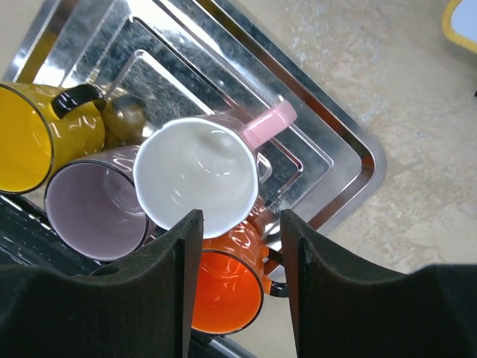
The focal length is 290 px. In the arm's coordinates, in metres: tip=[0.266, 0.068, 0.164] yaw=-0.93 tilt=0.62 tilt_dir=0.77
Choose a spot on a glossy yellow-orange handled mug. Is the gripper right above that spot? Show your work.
Glossy yellow-orange handled mug: pixel (52, 126)
Going straight down, the gripper lands at: (248, 188)
Offset right in the picture ≈ -0.153 m
Offset up in the picture ≈ 0.038 m
Picture right, in the arm's axes = (cos(yaw), sin(yaw)) = (cos(-0.93), sin(-0.93)) = (0.598, -0.802)
Picture up, in the arm's axes = (-sin(yaw), cos(yaw)) = (0.802, 0.598)
Move = offset right × picture right + offset up × picture up = -0.153 × (0.598, -0.802) + 0.038 × (0.802, 0.598) = (-0.061, 0.145) m
Goal = tip + move = (0.266, 0.068) + (-0.061, 0.145) = (0.205, 0.213) m
Distance to move = √((-0.061)² + 0.145²) = 0.157 m
Lined up (within 0.02 m)? 0.157 ≥ 0.02, so no
